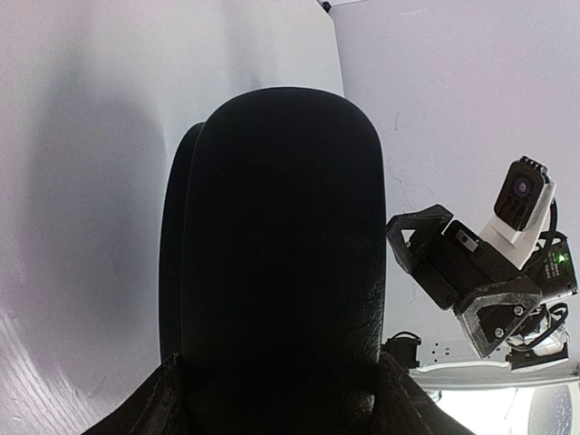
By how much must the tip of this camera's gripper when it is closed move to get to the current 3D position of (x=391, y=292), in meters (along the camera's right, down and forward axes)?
(0.281, 0.151, 0.651)

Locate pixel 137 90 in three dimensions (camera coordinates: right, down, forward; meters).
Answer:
(-0.079, -0.067, 0.147)

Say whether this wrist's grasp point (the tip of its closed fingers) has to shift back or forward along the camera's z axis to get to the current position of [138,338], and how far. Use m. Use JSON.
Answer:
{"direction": "forward", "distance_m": 0.051}

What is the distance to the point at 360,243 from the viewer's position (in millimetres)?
78

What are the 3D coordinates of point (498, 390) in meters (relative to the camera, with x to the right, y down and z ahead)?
(0.654, 0.535, 0.668)

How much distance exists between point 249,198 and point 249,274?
0.061 ft

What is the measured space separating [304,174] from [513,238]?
224 mm

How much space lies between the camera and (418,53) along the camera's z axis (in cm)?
58.7

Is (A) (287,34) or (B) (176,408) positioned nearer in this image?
(B) (176,408)

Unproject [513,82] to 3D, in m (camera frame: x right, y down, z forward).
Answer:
(0.514, -0.289, 0.514)

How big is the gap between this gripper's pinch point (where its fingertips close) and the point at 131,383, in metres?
0.098

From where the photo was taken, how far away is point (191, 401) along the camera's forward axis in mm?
72

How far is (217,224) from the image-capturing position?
75 millimetres

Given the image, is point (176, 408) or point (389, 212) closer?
point (176, 408)

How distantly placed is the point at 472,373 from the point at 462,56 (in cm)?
84.1

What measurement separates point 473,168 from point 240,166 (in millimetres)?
695

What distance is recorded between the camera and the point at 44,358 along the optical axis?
0.093 meters

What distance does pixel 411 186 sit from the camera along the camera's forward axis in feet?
2.212

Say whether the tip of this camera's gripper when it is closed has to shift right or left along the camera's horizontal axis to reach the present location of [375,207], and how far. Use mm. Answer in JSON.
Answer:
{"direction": "right", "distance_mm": 26}

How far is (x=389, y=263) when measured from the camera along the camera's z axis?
2.388 feet

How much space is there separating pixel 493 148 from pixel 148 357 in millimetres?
729

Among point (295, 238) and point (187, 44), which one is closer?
point (295, 238)

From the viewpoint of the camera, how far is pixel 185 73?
182 millimetres

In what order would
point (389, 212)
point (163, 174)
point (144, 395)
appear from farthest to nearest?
1. point (389, 212)
2. point (163, 174)
3. point (144, 395)

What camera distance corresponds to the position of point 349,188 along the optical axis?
0.258 ft

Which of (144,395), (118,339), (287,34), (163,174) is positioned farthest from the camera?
(287,34)

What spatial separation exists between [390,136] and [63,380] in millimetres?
708
